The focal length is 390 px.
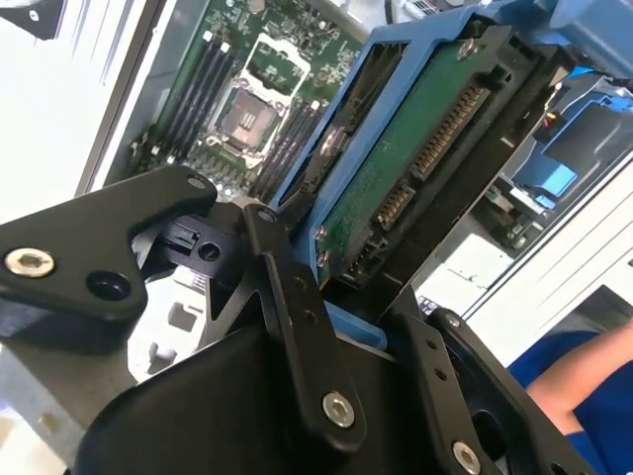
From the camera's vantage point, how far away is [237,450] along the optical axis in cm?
6.0

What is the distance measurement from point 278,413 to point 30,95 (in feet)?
1.90

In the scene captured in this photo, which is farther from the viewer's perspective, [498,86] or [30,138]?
[30,138]

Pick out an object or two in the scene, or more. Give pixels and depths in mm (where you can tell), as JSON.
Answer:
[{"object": "blue sleeve", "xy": [608, 408]}, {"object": "disk", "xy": [415, 168], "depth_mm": 105}]

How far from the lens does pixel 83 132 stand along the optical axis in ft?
1.65

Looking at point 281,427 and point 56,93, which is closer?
point 281,427

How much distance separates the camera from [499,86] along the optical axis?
0.10m

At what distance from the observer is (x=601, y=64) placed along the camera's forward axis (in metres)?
0.08

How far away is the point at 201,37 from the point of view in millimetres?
433

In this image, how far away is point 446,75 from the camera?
10.9 cm

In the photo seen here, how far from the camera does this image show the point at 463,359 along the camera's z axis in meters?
0.11

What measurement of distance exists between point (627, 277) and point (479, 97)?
88.1 centimetres

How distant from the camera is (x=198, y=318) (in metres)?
0.63

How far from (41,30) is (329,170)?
0.48m

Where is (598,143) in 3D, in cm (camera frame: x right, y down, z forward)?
(28.5, -9.1, 38.8)

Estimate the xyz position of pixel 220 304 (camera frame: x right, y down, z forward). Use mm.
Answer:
(-26, 19, 108)

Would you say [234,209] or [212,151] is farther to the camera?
[212,151]

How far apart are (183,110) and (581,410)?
0.90 m
